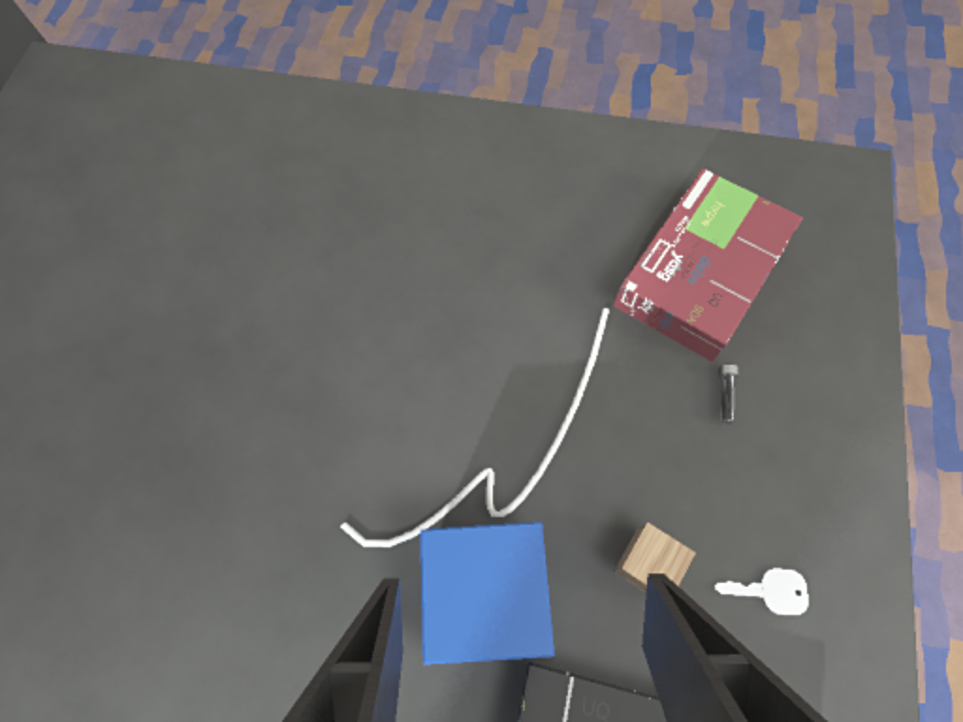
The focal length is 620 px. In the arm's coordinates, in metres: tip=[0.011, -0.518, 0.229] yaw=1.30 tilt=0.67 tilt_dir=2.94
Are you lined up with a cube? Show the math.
Cube: at (484, 593)
Where the gripper would land if it went straight down: (512, 613)
Offset right in the picture ≈ -0.014 m
Offset up in the picture ≈ 0.009 m
Picture right, in the arm's axes = (cos(yaw), sin(yaw)) = (cos(1.30), sin(1.30)) = (0.267, 0.964)
Picture up, in the arm's axes = (-sin(yaw), cos(yaw)) = (-0.964, 0.267)
Move = offset right × picture right + offset up × picture up = -0.014 × (0.267, 0.964) + 0.009 × (-0.964, 0.267) = (-0.012, -0.011) m
Target = tip + move = (0.011, -0.518) + (-0.012, -0.011) = (-0.001, -0.529) m
Length of the move = √((-0.012)² + (-0.011)²) = 0.016 m
Lined up (within 0.02 m)? 0.016 < 0.02, so yes
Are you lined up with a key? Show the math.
Key: at (773, 591)
Where the gripper would land if it went straight down: (512, 613)
Offset right in the picture ≈ 0.151 m
Offset up in the picture ≈ 0.008 m
Picture right, in the arm's axes = (cos(yaw), sin(yaw)) = (cos(1.30), sin(1.30)) = (0.267, 0.964)
Picture up, in the arm's axes = (-sin(yaw), cos(yaw)) = (-0.964, 0.267)
Move = offset right × picture right + offset up × picture up = 0.151 × (0.267, 0.964) + 0.008 × (-0.964, 0.267) = (0.033, 0.148) m
Target = tip + move = (0.011, -0.518) + (0.033, 0.148) = (0.044, -0.370) m
Length of the move = √(0.033² + 0.148²) = 0.152 m
Lined up (within 0.02 m)? 0.152 ≥ 0.02, so no
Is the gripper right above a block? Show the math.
Block: at (653, 557)
Where the gripper would land if it went straight down: (512, 613)
Offset right in the picture ≈ 0.079 m
Offset up in the picture ≈ 0.026 m
Picture right, in the arm's axes = (cos(yaw), sin(yaw)) = (cos(1.30), sin(1.30)) = (0.267, 0.964)
Picture up, in the arm's axes = (-sin(yaw), cos(yaw)) = (-0.964, 0.267)
Move = offset right × picture right + offset up × picture up = 0.079 × (0.267, 0.964) + 0.026 × (-0.964, 0.267) = (-0.004, 0.083) m
Target = tip + move = (0.011, -0.518) + (-0.004, 0.083) = (0.007, -0.435) m
Length of the move = √((-0.004)² + 0.083²) = 0.083 m
Lined up (within 0.02 m)? 0.083 ≥ 0.02, so no
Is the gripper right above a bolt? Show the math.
Bolt: at (728, 388)
Where the gripper would land if it went straight down: (512, 613)
Offset right in the picture ≈ 0.144 m
Offset up in the picture ≈ 0.130 m
Picture right, in the arm's axes = (cos(yaw), sin(yaw)) = (cos(1.30), sin(1.30)) = (0.267, 0.964)
Picture up, in the arm's axes = (-sin(yaw), cos(yaw)) = (-0.964, 0.267)
Move = offset right × picture right + offset up × picture up = 0.144 × (0.267, 0.964) + 0.130 × (-0.964, 0.267) = (-0.087, 0.174) m
Target = tip + move = (0.011, -0.518) + (-0.087, 0.174) = (-0.076, -0.344) m
Length of the move = √((-0.087)² + 0.174²) = 0.195 m
Lined up (within 0.02 m)? 0.195 ≥ 0.02, so no
